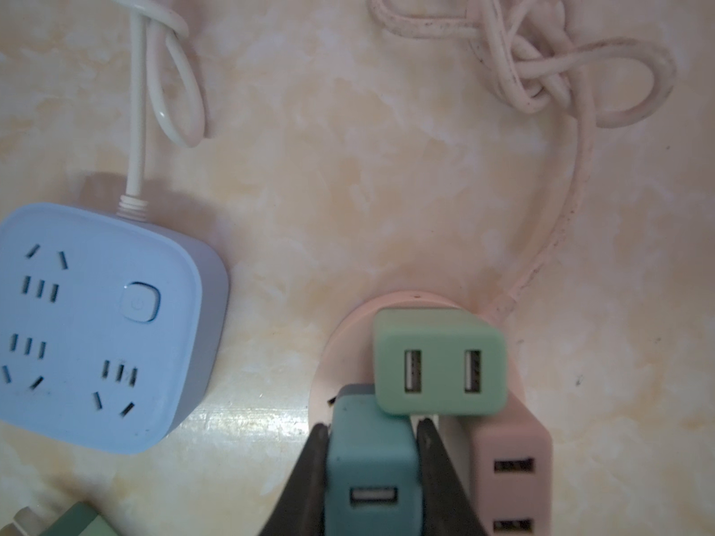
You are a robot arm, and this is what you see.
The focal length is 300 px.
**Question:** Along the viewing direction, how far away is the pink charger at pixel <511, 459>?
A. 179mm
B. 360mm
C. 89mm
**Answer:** C

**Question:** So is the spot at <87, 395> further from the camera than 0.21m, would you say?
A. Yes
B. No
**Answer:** B

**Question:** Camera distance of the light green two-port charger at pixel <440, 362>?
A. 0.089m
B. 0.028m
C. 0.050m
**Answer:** A

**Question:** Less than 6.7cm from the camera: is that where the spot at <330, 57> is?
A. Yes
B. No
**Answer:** B

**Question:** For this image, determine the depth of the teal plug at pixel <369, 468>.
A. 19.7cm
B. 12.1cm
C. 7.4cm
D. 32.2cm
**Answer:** C

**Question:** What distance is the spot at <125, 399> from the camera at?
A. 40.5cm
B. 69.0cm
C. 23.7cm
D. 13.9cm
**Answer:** D

